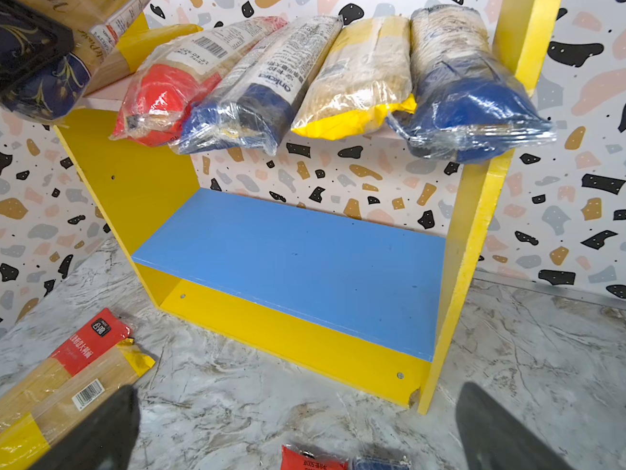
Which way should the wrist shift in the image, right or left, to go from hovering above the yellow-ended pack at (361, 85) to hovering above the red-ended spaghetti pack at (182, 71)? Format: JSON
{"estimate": "left"}
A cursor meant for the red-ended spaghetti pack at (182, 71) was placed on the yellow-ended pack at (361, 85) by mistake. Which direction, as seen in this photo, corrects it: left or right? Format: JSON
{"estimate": "left"}
